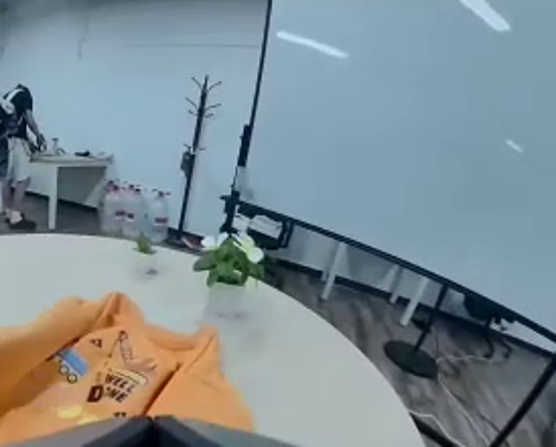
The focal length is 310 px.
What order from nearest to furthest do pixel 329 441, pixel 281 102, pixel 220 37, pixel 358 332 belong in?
pixel 329 441 → pixel 281 102 → pixel 358 332 → pixel 220 37

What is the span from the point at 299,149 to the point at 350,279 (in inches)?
93.52

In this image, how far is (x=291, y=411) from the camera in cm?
35.2

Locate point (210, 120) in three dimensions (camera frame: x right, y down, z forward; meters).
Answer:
(-0.647, -1.069, 3.105)

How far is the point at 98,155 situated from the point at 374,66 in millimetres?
3401

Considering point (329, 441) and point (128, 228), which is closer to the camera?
point (329, 441)

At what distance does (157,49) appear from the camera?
3.084 meters

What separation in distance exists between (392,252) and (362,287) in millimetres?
2417

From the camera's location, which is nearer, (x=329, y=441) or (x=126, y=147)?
(x=329, y=441)

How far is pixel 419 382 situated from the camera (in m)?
1.892

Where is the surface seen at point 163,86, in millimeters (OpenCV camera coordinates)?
(-1150, -1547, 3122)

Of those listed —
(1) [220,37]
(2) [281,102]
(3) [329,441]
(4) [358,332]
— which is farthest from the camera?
(1) [220,37]

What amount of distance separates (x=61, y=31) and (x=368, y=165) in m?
4.450

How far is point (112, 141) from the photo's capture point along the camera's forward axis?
128.62 inches

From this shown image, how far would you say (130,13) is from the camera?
3.069 meters

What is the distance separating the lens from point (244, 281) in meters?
0.507

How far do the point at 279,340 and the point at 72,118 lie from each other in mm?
4117

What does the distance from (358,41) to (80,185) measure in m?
3.681

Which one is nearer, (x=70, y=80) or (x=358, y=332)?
(x=358, y=332)

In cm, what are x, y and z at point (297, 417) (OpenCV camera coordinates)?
(3.8, 23.1, 34.4)

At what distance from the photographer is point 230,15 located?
9.743 feet

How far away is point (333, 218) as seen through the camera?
1.092 metres

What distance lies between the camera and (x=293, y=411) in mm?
353
